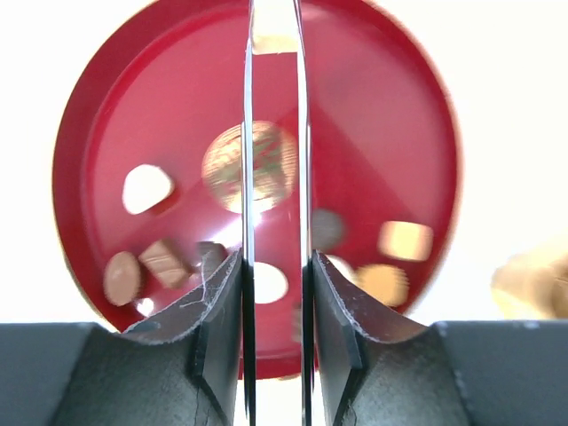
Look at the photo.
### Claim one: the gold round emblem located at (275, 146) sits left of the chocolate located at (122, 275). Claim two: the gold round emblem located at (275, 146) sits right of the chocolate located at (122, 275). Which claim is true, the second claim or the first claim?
The second claim.

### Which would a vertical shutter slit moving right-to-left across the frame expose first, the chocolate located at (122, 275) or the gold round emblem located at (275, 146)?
The gold round emblem.

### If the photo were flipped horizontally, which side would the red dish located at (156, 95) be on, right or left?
Right.

